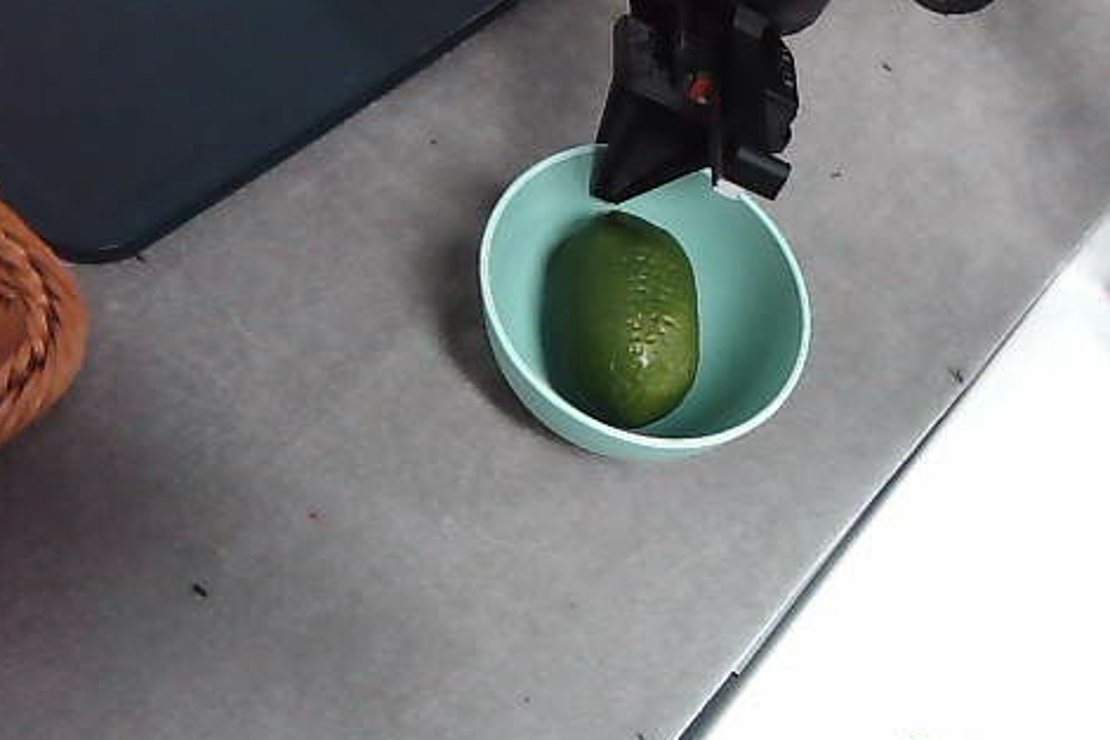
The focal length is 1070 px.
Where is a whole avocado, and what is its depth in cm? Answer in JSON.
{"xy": [623, 314], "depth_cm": 37.1}
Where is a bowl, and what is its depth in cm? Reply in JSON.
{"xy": [752, 335], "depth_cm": 41.1}
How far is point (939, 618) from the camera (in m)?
0.438
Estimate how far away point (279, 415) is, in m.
0.375
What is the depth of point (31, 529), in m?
0.339
